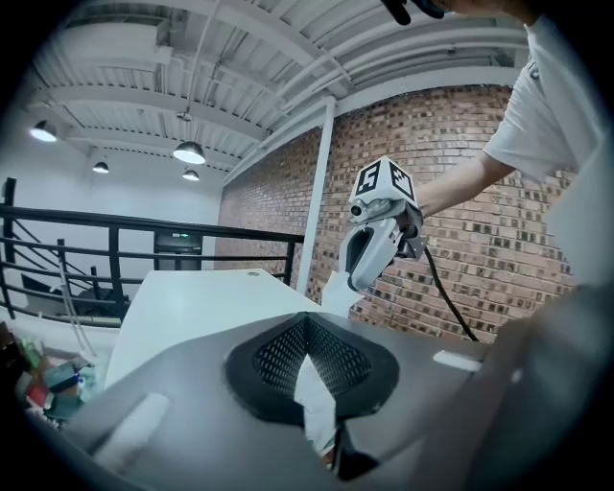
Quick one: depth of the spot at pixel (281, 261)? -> approx. 6.0 ft
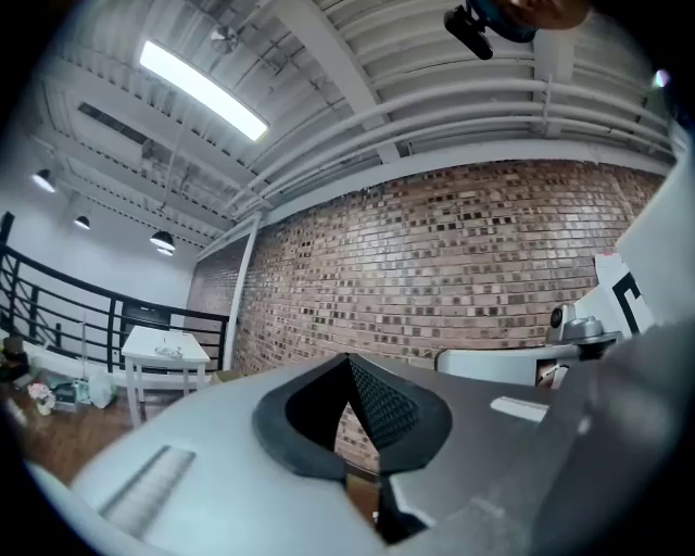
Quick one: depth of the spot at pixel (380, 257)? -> approx. 3.8 ft
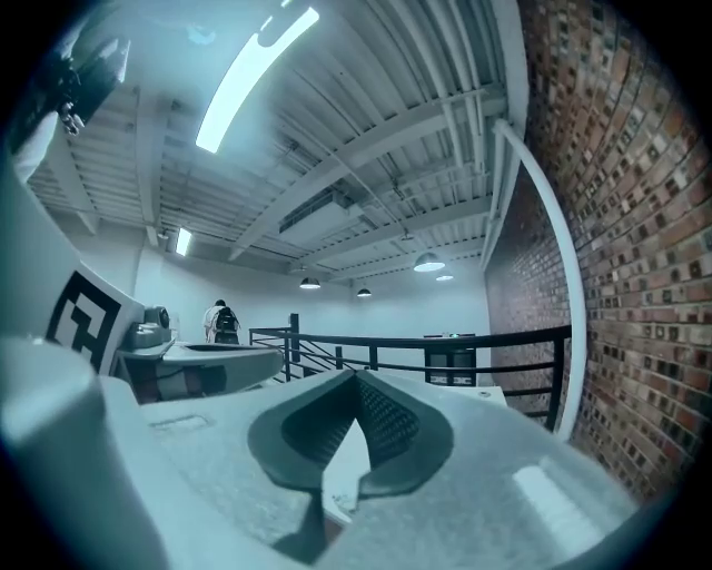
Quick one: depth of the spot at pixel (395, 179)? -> approx. 6.6 ft
